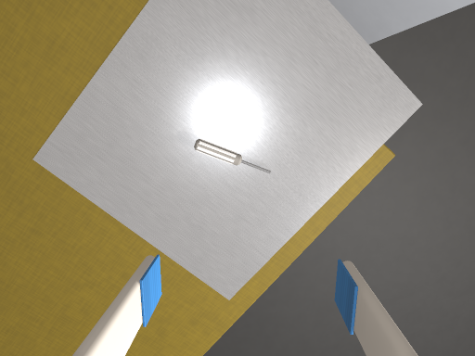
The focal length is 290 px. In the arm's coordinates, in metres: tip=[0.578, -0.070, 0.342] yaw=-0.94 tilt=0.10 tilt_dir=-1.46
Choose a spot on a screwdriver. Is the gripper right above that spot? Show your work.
Screwdriver: pixel (223, 154)
Where the gripper would land: (231, 158)
Offset right in the picture ≈ -0.011 m
Offset up in the picture ≈ 0.005 m
Picture right, in the arm's axes = (cos(yaw), sin(yaw)) = (cos(-0.94), sin(-0.94)) = (0.590, -0.808)
Picture up, in the arm's axes = (-sin(yaw), cos(yaw)) = (0.808, 0.590)
Move = offset right × picture right + offset up × picture up = -0.011 × (0.590, -0.808) + 0.005 × (0.808, 0.590) = (-0.002, 0.012) m
Target = tip + move = (0.578, -0.070) + (-0.002, 0.012) = (0.576, -0.058) m
Length of the move = √((-0.002)² + 0.012²) = 0.012 m
Lined up (within 0.02 m)? 0.012 < 0.02, so yes
